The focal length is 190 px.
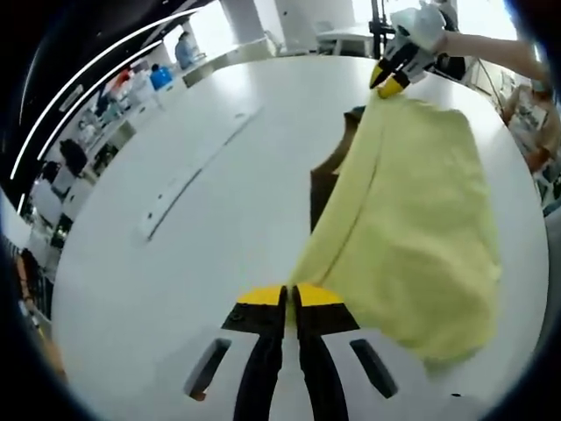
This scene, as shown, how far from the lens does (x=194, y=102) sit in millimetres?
462

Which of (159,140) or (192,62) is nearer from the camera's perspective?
(159,140)

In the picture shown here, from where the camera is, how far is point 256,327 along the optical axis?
0.066 m

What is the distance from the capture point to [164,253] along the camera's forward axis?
17.7 cm

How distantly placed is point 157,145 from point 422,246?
1.702 ft

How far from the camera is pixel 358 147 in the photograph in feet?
0.625

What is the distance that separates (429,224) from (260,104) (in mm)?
334

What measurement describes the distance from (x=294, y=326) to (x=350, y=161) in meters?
0.161

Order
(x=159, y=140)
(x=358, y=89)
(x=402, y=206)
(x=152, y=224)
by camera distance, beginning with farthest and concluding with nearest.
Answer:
(x=159, y=140)
(x=358, y=89)
(x=152, y=224)
(x=402, y=206)

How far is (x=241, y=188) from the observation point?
0.204 m

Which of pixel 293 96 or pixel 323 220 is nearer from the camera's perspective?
pixel 323 220

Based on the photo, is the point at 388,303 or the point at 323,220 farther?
the point at 323,220

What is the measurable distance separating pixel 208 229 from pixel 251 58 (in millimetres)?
3062

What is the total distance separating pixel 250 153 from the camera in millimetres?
236

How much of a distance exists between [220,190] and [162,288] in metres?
0.134

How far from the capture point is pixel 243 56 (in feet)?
6.662

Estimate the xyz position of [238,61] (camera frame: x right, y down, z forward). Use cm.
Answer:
(-71.6, -210.8, 203.4)

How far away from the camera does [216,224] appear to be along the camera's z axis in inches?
7.20

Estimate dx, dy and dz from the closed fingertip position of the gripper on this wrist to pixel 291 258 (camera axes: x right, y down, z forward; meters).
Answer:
(0.005, -0.008, 0.023)

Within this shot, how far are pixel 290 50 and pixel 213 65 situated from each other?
1.268m

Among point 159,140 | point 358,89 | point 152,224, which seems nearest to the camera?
point 152,224

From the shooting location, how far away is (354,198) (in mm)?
161

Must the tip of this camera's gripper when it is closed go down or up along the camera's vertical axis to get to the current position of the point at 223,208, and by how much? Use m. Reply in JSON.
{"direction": "up", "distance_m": 0.048}

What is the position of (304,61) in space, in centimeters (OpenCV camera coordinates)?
(5.4, -47.1, 46.9)

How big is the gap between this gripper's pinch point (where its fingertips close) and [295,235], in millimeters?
44

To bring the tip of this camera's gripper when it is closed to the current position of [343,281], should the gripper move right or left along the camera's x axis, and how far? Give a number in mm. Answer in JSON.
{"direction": "right", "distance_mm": 45}

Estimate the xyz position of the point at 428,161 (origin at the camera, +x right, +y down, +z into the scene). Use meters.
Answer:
(0.160, -0.051, 0.163)
